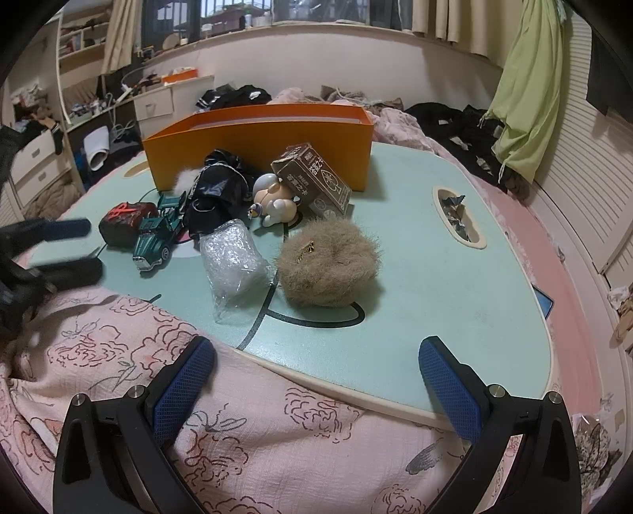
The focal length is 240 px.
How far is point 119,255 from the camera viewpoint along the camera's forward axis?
0.175m

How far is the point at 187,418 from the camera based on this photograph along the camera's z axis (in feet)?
0.230

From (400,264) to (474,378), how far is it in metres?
0.109

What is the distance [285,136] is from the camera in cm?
20.6

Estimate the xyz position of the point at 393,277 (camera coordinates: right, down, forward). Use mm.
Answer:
(55, 7, 159)

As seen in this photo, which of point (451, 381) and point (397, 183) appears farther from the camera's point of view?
point (397, 183)

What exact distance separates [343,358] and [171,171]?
0.888ft

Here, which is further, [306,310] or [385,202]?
[385,202]

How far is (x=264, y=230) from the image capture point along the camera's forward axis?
192 millimetres

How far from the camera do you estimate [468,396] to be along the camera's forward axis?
0.061 meters

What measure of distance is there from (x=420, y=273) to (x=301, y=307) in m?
0.087

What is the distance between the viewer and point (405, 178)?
0.266 meters

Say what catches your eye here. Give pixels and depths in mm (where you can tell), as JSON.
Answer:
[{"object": "brown carton", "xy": [316, 178]}, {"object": "pink floral blanket", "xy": [245, 443]}, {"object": "tan fur ball", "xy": [328, 269]}, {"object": "small figurine", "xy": [274, 200], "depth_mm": 185}, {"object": "clear plastic bag", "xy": [234, 261]}]

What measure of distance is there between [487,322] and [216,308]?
0.578 ft

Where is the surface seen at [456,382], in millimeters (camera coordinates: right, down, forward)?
(53, 42, 71)

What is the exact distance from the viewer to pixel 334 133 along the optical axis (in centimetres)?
20.1

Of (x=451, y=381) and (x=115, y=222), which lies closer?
(x=451, y=381)

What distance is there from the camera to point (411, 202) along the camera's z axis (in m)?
0.228
